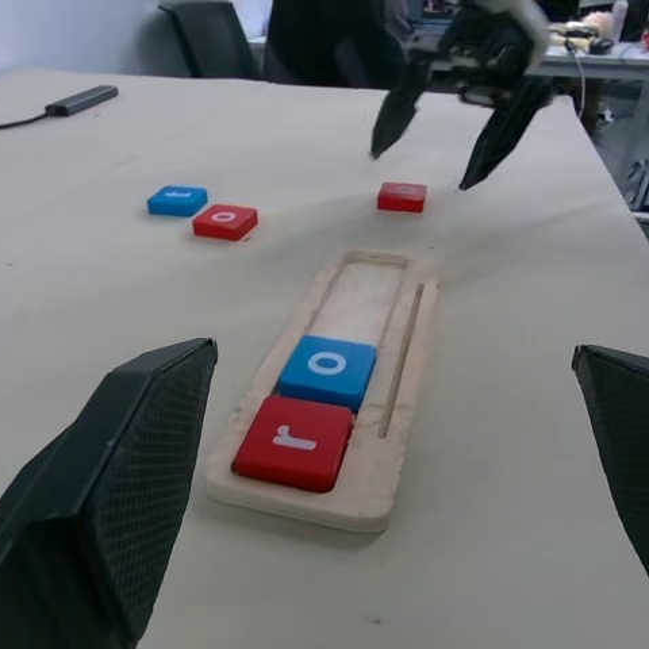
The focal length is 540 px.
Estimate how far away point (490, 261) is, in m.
0.295
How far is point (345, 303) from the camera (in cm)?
24.9
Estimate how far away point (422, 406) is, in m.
0.202
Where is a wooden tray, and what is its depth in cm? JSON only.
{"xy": [375, 298], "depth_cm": 25.0}
